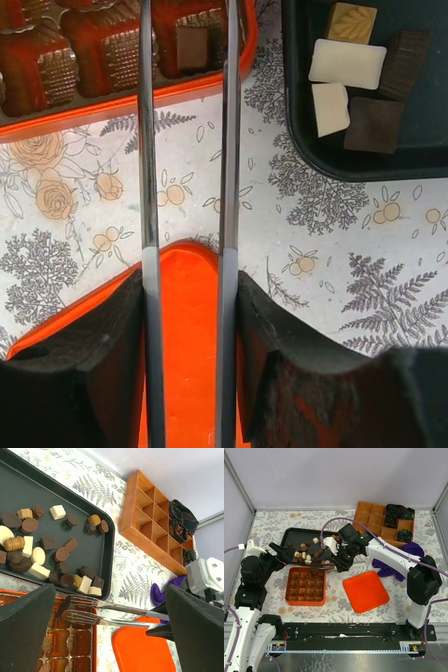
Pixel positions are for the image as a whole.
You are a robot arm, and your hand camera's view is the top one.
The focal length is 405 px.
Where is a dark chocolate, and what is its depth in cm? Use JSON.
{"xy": [192, 49], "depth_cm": 19.9}
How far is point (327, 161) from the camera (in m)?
0.218
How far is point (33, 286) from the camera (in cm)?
28.9
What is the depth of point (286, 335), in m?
0.086
